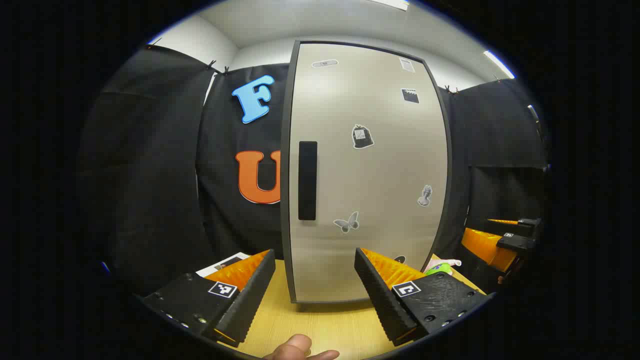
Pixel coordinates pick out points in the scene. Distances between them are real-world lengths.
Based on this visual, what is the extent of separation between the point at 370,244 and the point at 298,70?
0.433 metres

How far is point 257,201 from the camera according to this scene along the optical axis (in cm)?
72.1

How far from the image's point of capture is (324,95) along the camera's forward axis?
0.850 ft

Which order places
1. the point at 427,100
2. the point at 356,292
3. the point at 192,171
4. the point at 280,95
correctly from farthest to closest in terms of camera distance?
the point at 280,95 → the point at 192,171 → the point at 356,292 → the point at 427,100

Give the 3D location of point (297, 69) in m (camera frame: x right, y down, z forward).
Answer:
(-0.043, -0.271, 0.256)

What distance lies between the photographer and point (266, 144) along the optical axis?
2.392ft

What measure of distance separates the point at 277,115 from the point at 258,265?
794mm

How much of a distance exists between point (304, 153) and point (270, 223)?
22.66 inches

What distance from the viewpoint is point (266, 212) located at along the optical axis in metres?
0.723

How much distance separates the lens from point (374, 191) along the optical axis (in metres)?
0.274

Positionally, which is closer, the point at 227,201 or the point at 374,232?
the point at 374,232

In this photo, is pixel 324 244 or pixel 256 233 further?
pixel 256 233

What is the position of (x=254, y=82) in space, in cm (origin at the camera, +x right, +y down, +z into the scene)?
(-37.3, -67.0, 71.5)

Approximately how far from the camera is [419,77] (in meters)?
0.253

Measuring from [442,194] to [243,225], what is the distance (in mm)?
823

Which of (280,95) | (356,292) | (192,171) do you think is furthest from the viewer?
(280,95)

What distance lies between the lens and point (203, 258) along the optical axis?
64.0cm

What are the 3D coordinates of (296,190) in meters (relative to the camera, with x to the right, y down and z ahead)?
(-0.036, 0.016, 0.272)

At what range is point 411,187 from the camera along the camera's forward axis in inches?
10.81

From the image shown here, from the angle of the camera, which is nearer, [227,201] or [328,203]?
[328,203]

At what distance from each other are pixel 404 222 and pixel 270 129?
0.726 metres

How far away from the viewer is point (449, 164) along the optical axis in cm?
26.7

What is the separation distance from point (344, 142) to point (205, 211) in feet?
2.749
